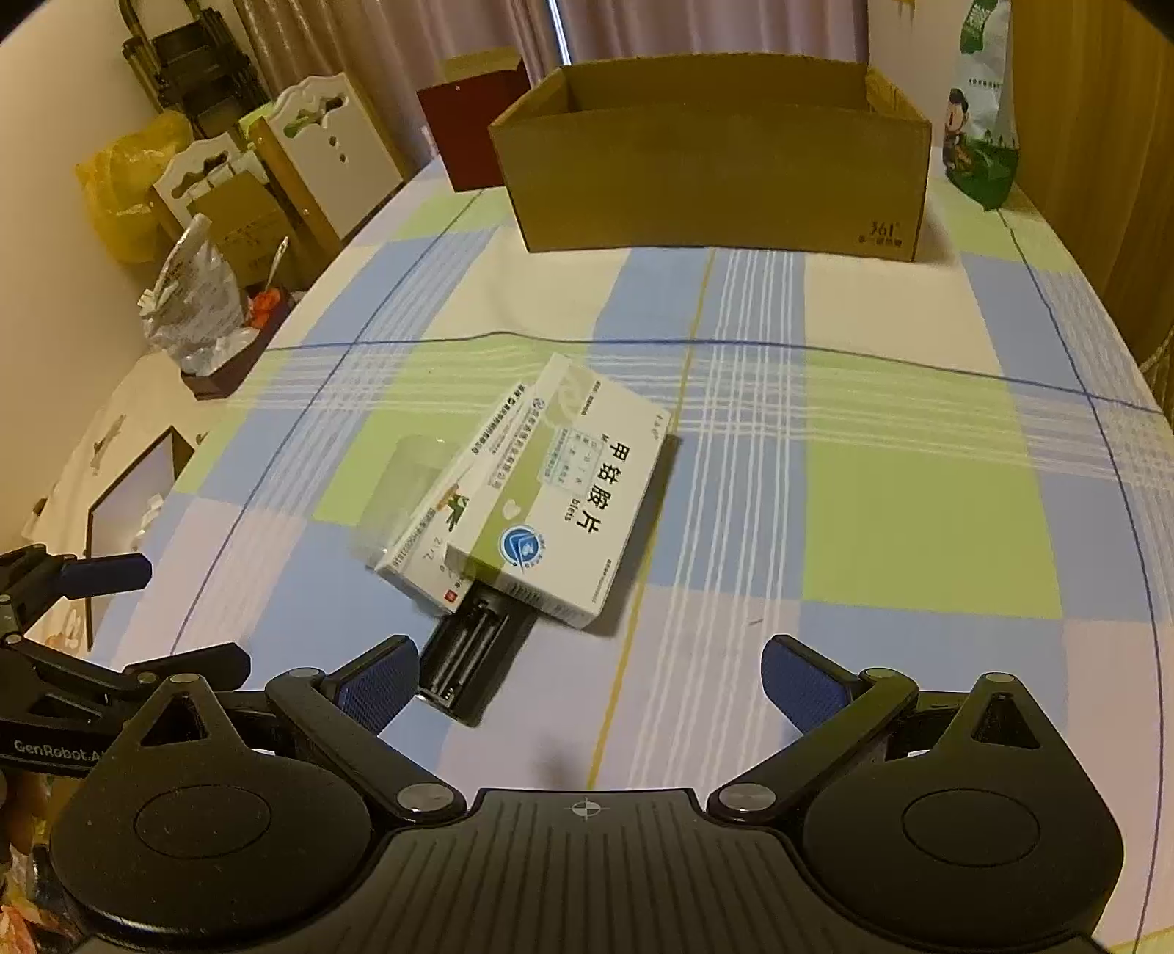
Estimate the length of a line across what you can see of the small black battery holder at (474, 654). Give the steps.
True span ~ 3.9 cm
Edges: (435, 630), (507, 671)
Span in the image = sqrt((507 - 435)**2 + (671 - 630)**2) = 83 px
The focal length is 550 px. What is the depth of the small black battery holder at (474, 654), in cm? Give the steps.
Distance = focal length * true span / span in the image = 550 * 3.9 / 83 = 25.8 cm
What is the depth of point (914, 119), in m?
0.26
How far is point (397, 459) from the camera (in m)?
0.32
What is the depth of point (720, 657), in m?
0.23
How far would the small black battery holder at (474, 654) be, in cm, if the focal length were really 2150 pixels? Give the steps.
Distance = focal length * true span / span in the image = 2150 * 3.9 / 83 = 101.0 cm
